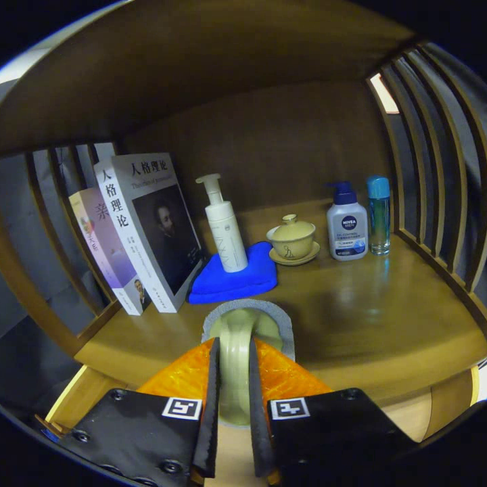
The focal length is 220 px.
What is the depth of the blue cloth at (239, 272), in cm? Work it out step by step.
Real size: about 13.2 cm
Opposite edges: (192, 286), (275, 263)
Size in pixels = sqrt((275 - 192)^2 + (286 - 263)^2) = 86 px
Distance from the camera = focal length * real size / size in pixels = 220 * 13.2 / 86 = 33.8 cm
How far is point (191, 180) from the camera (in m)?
0.412
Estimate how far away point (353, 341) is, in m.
0.185
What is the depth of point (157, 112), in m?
0.318
